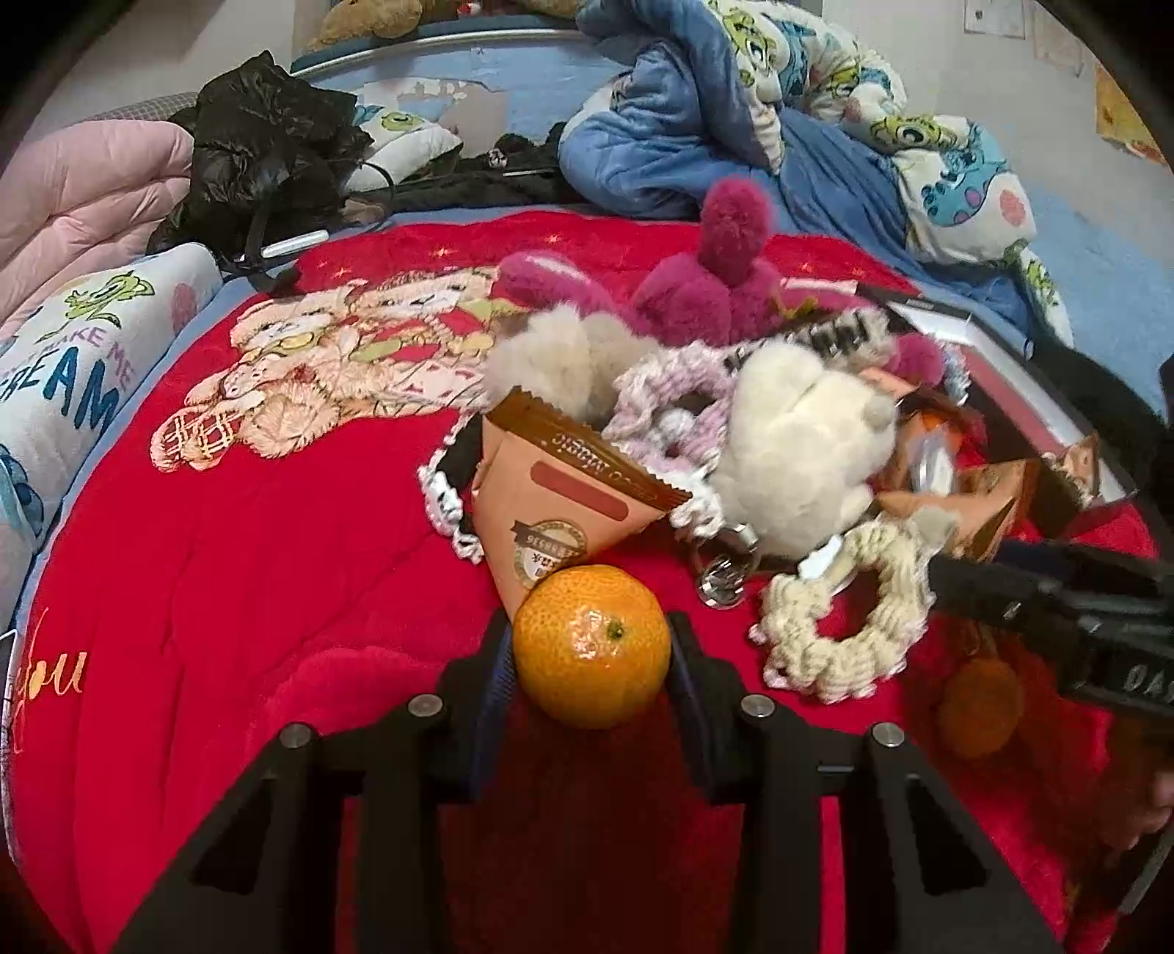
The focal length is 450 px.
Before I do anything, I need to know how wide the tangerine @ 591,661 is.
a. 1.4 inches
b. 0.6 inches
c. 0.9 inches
a. 1.4 inches
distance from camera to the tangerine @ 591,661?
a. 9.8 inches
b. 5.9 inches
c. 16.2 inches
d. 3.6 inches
d. 3.6 inches
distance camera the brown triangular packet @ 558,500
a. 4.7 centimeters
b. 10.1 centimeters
b. 10.1 centimeters
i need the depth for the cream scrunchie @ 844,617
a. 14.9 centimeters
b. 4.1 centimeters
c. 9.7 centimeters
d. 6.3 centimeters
a. 14.9 centimeters
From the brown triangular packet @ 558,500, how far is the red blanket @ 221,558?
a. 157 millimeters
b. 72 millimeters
a. 157 millimeters
